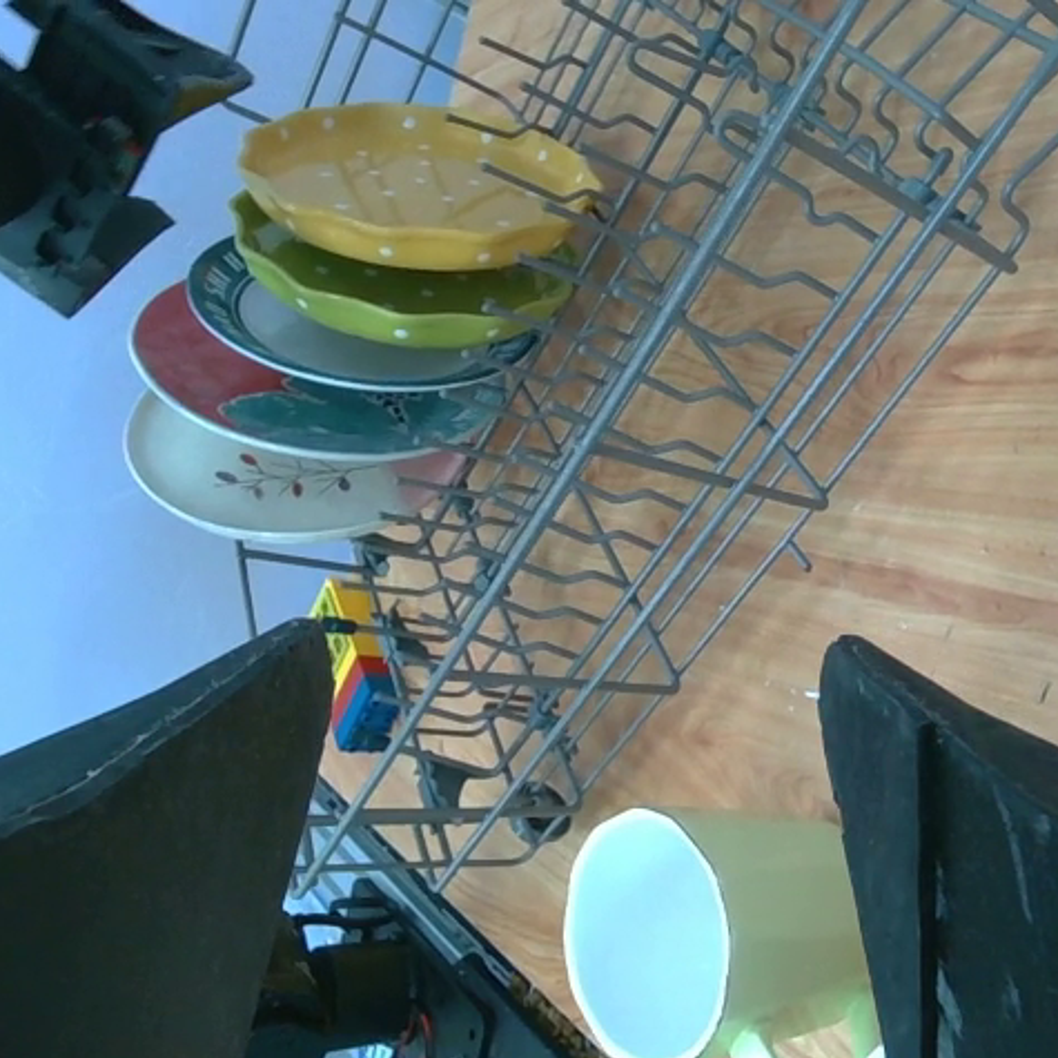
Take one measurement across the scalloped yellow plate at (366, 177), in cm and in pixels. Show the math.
Actual size: about 18.3 cm
Edges: (238, 166), (588, 207)
Size in pixels = sqrt((588 - 238)^2 + (207 - 166)^2) = 352 px
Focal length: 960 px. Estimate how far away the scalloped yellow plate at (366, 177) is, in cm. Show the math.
Distance from the camera = focal length * actual size / size in pixels = 960 * 18.3 / 352 = 49.9 cm
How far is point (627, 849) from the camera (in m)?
0.342
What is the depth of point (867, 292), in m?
0.432
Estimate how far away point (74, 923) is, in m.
0.080
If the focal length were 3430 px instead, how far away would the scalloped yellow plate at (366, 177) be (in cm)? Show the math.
Distance from the camera = focal length * actual size / size in pixels = 3430 * 18.3 / 352 = 178.3 cm
